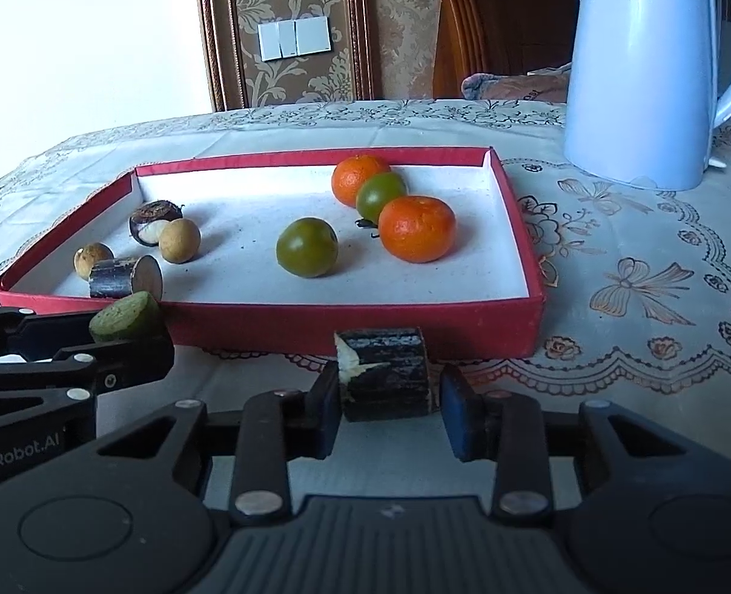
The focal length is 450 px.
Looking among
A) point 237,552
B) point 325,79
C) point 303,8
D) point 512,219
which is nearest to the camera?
point 237,552

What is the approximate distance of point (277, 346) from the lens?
0.20 metres

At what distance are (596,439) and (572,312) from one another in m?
0.16

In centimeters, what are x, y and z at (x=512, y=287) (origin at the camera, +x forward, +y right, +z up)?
(23.1, 7.8, 0.5)

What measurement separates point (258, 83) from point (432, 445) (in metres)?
0.99

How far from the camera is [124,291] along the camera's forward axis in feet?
0.72

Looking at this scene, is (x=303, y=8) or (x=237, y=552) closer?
(x=237, y=552)

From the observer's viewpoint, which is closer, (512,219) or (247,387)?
(247,387)

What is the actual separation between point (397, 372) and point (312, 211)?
0.709 ft

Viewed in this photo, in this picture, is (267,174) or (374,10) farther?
(374,10)

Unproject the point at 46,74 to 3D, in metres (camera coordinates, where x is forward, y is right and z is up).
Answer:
(0.747, -0.742, 0.487)

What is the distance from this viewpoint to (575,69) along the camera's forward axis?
0.35 meters

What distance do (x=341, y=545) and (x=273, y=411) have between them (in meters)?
0.04

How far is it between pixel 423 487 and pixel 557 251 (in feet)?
0.58

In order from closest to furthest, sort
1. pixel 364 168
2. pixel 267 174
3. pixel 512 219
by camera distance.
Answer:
pixel 512 219
pixel 364 168
pixel 267 174

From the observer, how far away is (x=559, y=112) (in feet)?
1.75

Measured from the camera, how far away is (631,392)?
0.17 meters

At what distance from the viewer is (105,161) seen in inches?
20.84

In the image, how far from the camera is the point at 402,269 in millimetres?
254

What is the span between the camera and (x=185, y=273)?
27.5 cm

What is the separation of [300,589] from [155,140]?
0.66 m

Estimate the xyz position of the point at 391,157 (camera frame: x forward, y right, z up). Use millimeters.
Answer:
(333, 19, 106)

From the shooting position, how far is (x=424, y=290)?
23.8 centimetres
